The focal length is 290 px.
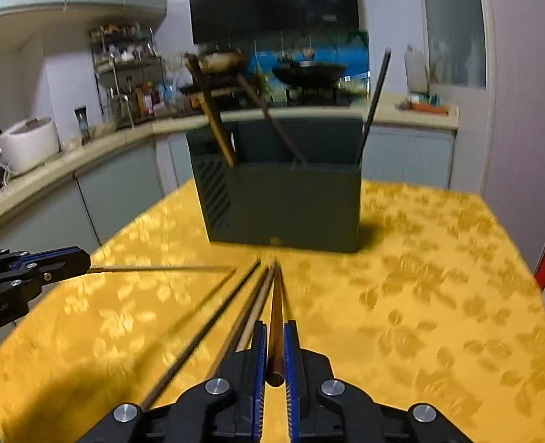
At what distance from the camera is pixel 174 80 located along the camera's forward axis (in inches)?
58.80

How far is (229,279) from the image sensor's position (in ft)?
1.116

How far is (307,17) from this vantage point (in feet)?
3.810

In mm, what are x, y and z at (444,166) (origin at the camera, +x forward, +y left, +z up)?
(922, -616, 218)

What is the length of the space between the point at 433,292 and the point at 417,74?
4.218ft

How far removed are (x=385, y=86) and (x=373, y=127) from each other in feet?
1.954

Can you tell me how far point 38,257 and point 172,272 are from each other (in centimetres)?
21.5

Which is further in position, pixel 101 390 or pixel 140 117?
pixel 140 117

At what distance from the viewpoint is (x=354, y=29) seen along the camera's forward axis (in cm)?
123.1

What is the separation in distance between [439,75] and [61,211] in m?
1.552

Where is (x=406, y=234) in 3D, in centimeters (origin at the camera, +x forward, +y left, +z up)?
(39.2, -19.3, -1.4)

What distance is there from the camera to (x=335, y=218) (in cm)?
34.2

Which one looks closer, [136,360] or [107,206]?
[136,360]

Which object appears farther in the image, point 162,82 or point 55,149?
point 162,82

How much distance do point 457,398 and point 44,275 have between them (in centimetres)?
31.6

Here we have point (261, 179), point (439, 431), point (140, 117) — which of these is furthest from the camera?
point (140, 117)

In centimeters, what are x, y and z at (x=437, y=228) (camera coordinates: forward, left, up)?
(40.0, -25.2, -0.4)

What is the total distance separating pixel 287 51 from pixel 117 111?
0.924 meters

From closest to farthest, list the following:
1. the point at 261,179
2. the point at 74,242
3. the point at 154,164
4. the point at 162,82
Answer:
the point at 261,179 < the point at 74,242 < the point at 154,164 < the point at 162,82

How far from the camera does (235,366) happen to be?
0.088 meters

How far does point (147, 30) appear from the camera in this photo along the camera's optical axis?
1364 millimetres

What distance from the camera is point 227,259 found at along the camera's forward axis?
0.379 m

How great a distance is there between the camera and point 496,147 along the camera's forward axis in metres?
0.604
